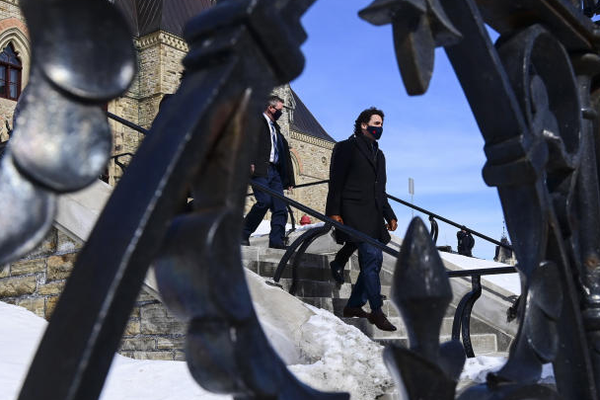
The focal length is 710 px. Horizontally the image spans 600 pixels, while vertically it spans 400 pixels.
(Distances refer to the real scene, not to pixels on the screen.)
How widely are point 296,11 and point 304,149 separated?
34.0 m

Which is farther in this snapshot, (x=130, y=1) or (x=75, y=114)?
(x=130, y=1)

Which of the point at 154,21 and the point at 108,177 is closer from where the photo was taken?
the point at 108,177

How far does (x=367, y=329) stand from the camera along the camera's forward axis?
6023 mm

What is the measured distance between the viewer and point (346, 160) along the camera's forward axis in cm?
579

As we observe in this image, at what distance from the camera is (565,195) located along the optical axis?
3.80 ft

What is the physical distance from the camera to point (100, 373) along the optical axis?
48cm

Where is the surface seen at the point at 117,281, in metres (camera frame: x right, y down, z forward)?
(-0.12, 0.06, 0.50)

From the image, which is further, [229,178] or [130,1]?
[130,1]

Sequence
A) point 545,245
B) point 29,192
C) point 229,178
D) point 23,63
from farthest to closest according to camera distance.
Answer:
point 23,63 → point 545,245 → point 229,178 → point 29,192

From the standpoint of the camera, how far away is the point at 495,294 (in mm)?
7114

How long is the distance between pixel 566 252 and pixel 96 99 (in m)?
0.92

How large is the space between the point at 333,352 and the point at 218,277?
3645 millimetres

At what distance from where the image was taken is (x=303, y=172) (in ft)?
113

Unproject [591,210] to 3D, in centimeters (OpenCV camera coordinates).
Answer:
(51, 2, 122)

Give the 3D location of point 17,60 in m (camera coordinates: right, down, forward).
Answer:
(-8.98, -4.40, 23.72)

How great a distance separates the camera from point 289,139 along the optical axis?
33.1 m

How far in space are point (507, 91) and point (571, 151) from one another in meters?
0.25

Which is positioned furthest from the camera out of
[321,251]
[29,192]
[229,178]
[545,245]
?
[321,251]

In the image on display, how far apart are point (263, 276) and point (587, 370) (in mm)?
5993

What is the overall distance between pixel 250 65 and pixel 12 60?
25.0 m

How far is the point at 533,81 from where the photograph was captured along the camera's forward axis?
1.15 metres

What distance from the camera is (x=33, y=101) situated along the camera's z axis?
18.2 inches
